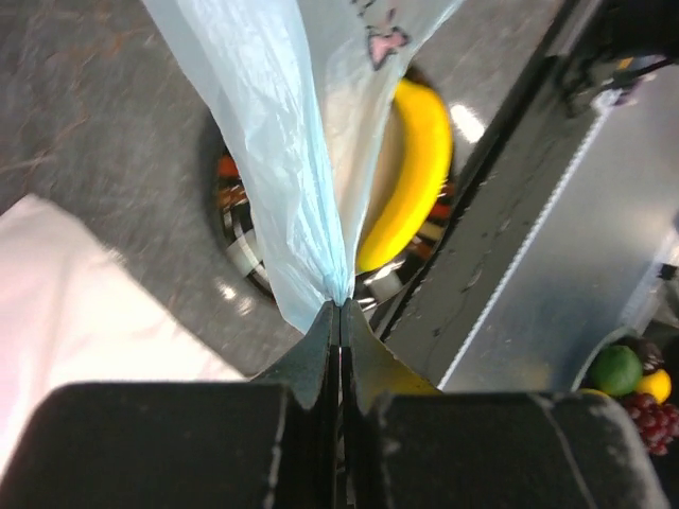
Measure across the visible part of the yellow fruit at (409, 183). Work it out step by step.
Actual size ≈ 13.8 cm
Opposite edges: (393, 256), (431, 90)
Apparent size = √((431 - 393)² + (256 - 90)²) = 170 px
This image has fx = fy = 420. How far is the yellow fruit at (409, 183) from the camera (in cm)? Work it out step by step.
Depth = focal length · actual size / apparent size = 420 · 13.8 / 170 = 34.1 cm
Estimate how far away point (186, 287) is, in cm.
31.2
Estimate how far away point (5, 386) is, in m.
0.242
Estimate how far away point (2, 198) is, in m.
0.240
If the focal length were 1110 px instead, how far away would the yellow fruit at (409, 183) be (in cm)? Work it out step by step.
Depth = focal length · actual size / apparent size = 1110 · 13.8 / 170 = 90.1 cm
